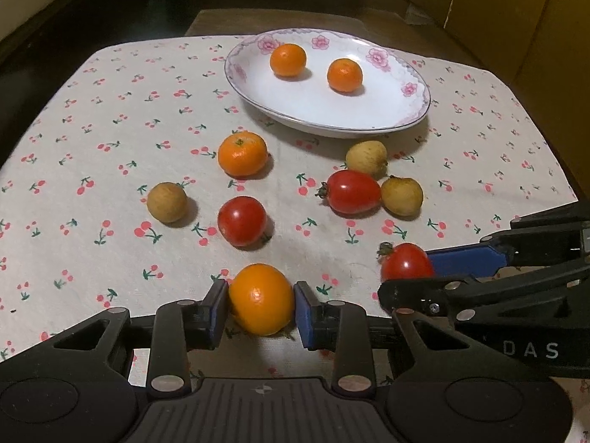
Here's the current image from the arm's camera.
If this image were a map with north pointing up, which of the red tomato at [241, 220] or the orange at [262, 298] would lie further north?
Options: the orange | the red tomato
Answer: the red tomato
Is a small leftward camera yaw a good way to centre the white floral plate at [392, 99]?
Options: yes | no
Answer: no
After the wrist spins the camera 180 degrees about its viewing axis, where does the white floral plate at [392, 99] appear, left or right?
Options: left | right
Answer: left
